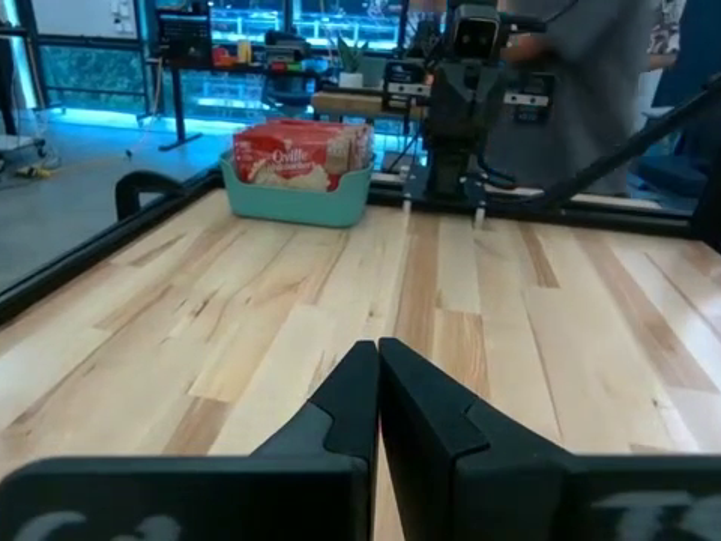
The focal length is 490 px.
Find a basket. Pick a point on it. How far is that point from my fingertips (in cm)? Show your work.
Where the fingertips would meet: at (375, 361), depth ≈ 11.0 cm
Basket: at (331, 209), depth ≈ 63.5 cm
Ahead = object depth - fingertip depth = 63.5 - 11.0 = 52.5 cm
Right of the fingertips ≈ -0.9 cm
Down from the fingertips ≈ -10.5 cm
Total distance = √(ahead² + right² + down²) = √(52.5² + (-0.9)² + (-10.5)²) = 53.5 cm
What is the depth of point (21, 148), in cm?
377.4
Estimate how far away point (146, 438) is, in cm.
30.5
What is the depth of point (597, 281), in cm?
54.5
